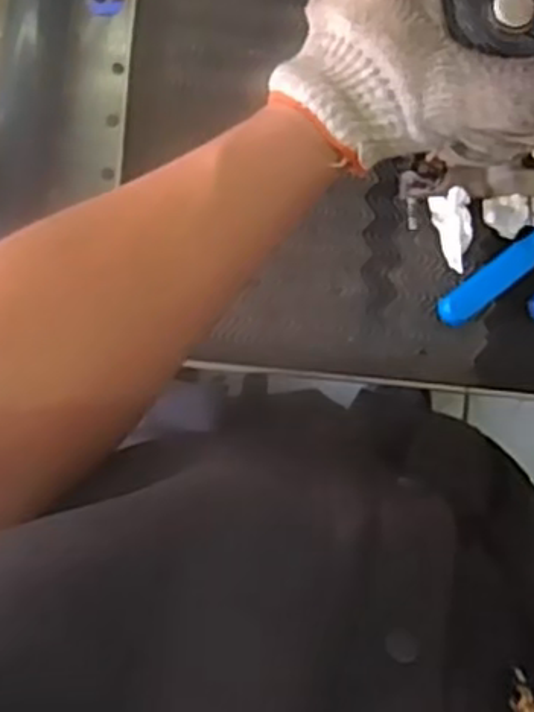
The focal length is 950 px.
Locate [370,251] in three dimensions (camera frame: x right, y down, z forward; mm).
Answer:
(67, -68, 606)

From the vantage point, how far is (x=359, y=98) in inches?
16.90

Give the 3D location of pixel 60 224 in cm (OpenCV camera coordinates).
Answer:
(-8.1, -5.2, 37.1)

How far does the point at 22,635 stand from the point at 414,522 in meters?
0.167

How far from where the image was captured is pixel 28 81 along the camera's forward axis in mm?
620

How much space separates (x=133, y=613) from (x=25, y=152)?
451 mm

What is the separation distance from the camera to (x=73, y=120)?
0.658m

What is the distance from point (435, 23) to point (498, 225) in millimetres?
212

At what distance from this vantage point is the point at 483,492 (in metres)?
0.497

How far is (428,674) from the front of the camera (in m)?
0.300

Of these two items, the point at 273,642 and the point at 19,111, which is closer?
the point at 273,642

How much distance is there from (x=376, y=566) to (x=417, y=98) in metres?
0.212

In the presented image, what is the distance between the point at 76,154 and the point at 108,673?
48.9 centimetres

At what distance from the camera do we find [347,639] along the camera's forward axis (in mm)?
293

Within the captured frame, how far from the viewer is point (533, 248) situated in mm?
595

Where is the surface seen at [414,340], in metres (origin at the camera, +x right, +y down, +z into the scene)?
(0.095, -0.012, 0.611)

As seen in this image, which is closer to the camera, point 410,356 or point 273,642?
point 273,642

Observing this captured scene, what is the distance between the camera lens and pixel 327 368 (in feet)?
1.979

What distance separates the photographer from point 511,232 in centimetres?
61.0

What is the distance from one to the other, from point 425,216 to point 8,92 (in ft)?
0.940
